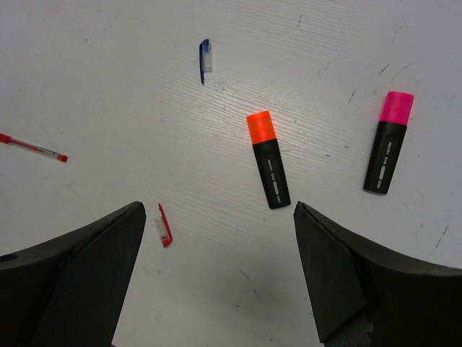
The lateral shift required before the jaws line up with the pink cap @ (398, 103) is 17.7 cm right.
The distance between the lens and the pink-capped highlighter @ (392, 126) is 28.7 cm.
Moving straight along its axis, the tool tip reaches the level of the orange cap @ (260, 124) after 15.6 cm.
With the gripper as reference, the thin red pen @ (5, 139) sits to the left.
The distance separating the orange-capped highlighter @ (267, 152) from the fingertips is 16.7 cm.
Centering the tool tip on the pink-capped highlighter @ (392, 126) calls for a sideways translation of 17.0 cm right.
